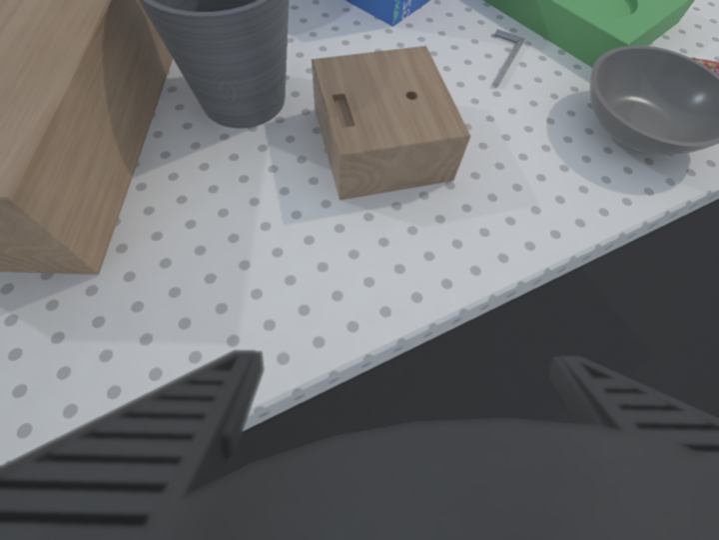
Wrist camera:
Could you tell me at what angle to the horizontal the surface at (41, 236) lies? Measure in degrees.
approx. 90°
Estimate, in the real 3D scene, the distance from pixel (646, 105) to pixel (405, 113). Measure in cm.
approx. 17.9 cm
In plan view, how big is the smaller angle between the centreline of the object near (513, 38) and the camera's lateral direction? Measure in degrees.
approx. 62°
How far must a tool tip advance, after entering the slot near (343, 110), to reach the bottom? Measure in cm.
approx. 0.4 cm
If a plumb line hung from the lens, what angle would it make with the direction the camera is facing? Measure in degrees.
approx. 27°
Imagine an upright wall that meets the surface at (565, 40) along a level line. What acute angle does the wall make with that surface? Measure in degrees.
approx. 0°
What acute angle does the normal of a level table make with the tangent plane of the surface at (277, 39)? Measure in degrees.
approx. 9°
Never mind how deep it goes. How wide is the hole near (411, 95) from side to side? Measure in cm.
approx. 0.7 cm
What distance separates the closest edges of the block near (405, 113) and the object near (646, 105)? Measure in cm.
approx. 9.1 cm
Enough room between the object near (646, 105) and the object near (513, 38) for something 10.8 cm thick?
no
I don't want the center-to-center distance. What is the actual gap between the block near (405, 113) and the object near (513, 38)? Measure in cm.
approx. 5.4 cm
